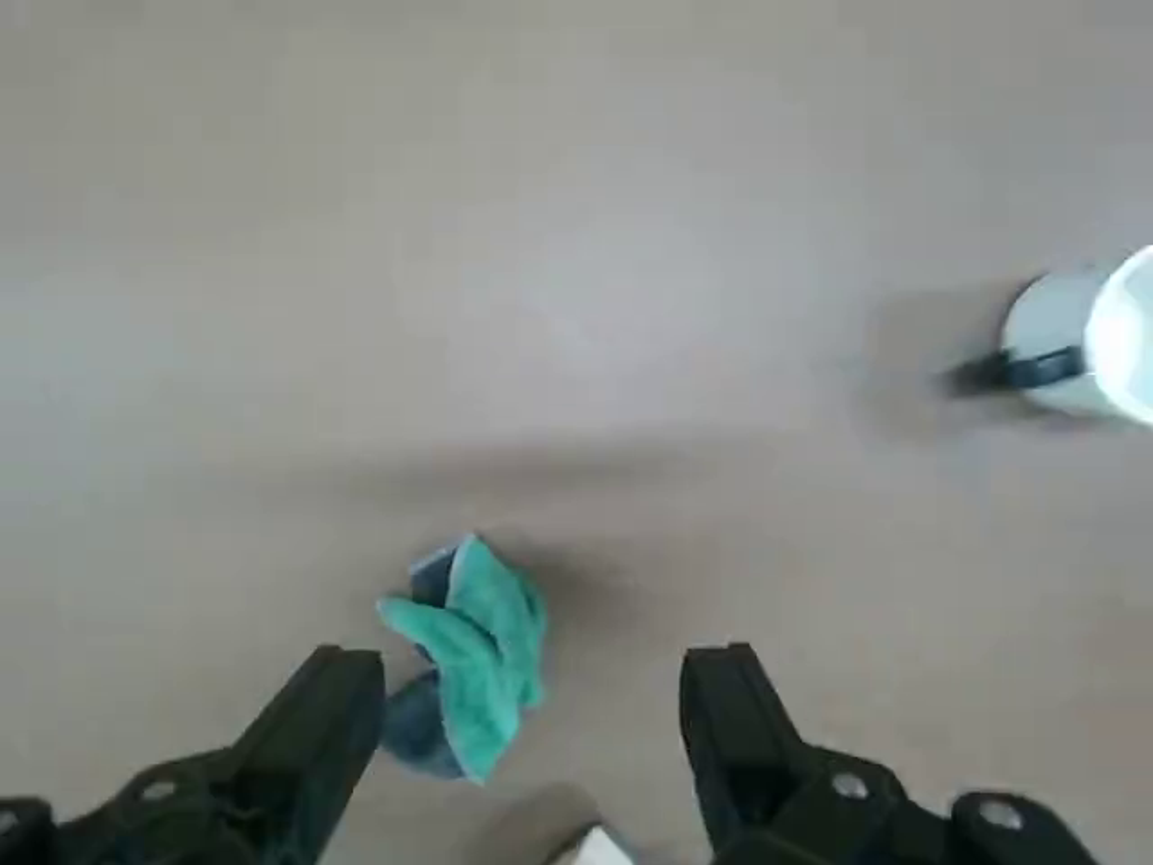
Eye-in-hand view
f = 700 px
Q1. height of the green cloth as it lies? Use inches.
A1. 1.7 inches

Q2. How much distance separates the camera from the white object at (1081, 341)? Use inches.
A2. 13.8 inches

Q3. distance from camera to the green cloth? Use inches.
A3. 16.0 inches

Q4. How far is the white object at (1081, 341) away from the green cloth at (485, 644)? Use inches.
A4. 14.1 inches

